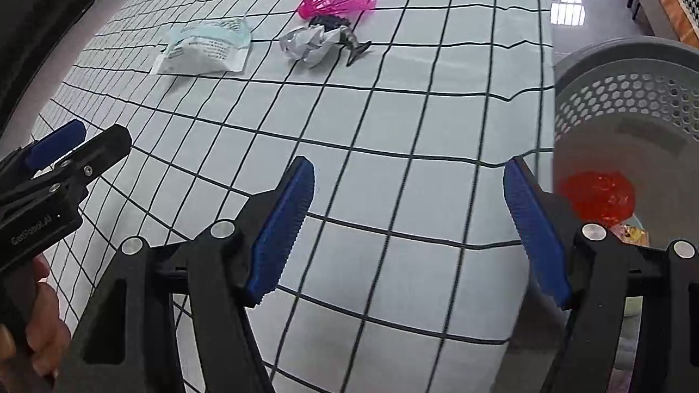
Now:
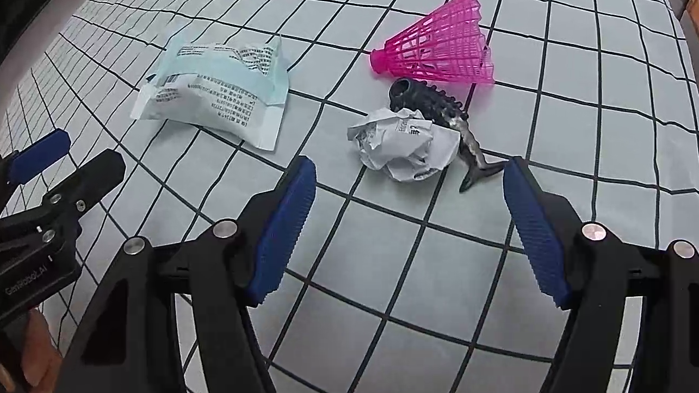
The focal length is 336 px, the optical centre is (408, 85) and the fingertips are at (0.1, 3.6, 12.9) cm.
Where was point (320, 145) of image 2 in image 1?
[269, 62]
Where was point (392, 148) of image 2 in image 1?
[300, 41]
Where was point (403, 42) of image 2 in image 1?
out of view
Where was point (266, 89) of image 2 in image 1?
[237, 40]
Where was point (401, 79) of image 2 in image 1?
[315, 16]
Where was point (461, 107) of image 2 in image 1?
[348, 22]
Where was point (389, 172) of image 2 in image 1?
[303, 60]
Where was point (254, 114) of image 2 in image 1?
[230, 53]
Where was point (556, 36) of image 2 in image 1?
out of view
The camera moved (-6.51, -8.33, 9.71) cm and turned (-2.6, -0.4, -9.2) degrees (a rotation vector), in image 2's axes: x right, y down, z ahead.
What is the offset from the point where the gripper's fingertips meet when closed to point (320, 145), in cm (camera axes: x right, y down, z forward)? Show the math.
In image 1: (269, 62)
Lens distortion: small
Without the rotation = (269, 62) rotated by (2.6, 0.4, 9.2) degrees = (278, 25)
Shift in y = 25 − 145 = -120 px
Pixels from centre = 25 − 85 = -60 px
Depth = (focal length × move down − pixels from centre × move ahead) ÷ shift = (336 × (-8.33) − (-60) × 9.71) ÷ (-120) = (-2798.88 − (-582.6)) ÷ (-120) = -2216.28 ÷ (-120) = 18.5 cm
Right of the camera ≈ -5.0 cm
Down from the camera ≈ 3.4 cm
From the fingertips = (right, down, depth) − fingertips = (-5.0, 3.4, 18.5) − (0.1, 3.6, 12.9) = (-5.1, -0.2, 5.6) cm
Between the fingers? no
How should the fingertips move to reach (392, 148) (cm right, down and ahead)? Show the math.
In image 1: (300, 41)
Lens distortion: small
Without the rotation = (300, 41) rotated by (2.6, 0.4, 9.2) degrees = (311, 9)
Shift in y = 9 − 148 = -139 px
Pixels from centre = 9 − 85 = -76 px
Depth = (focal length × move down − pixels from centre × move ahead) ÷ shift = (336 × (-8.33) − (-76) × 9.71) ÷ (-139) = (-2798.88 − (-737.96)) ÷ (-139) = -2060.92 ÷ (-139) = 14.8 cm
Right of the camera = (x − centre x) × depth ÷ focal length = (392 − 408) × 14.8 ÷ 336 = -0.7 cm
Down from the camera = (y − centre y) × depth ÷ focal length = (148 − 85) × 14.8 ÷ 336 = 2.8 cm
From the fingertips = (right, down, depth) − fingertips = (-0.7, 2.8, 14.8) − (0.1, 3.6, 12.9) = (-0.8, -0.8, 1.9) cm
Between the fingers? no
